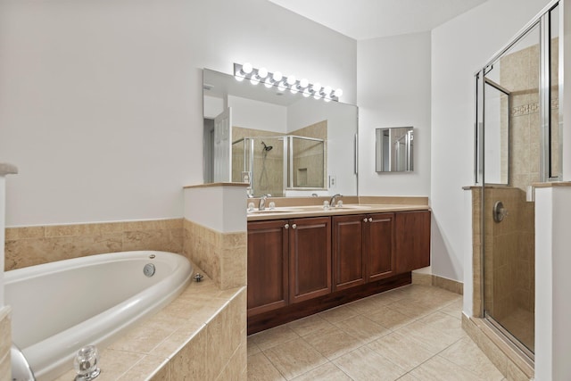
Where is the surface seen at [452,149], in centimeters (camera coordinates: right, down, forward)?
(159, -39, 252)

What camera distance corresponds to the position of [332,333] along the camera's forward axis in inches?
70.7

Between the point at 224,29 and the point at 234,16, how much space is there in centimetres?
16

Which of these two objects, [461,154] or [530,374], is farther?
[461,154]

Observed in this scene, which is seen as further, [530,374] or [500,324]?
[500,324]

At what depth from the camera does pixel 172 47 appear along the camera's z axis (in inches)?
74.2

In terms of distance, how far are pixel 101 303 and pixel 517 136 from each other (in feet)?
8.57

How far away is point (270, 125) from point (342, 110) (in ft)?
3.03

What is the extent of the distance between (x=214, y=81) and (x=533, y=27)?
6.42 ft

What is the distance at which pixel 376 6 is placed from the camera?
7.84 feet

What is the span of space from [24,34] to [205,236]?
1.52 meters

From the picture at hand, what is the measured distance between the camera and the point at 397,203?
9.23ft

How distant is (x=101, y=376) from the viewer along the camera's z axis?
2.13ft

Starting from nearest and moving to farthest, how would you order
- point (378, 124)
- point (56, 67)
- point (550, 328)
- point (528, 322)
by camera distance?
1. point (550, 328)
2. point (528, 322)
3. point (56, 67)
4. point (378, 124)

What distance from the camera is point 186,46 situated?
76.4 inches

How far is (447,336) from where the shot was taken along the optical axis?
5.70ft

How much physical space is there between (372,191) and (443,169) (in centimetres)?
71

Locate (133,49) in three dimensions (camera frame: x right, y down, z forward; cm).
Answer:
(-101, -93, 176)

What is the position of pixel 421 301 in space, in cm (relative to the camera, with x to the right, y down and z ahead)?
(119, 96, 231)

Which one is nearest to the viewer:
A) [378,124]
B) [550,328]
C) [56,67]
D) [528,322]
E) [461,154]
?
[550,328]

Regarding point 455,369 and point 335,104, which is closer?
point 455,369

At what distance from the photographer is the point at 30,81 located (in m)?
1.49

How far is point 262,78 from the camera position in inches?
90.4
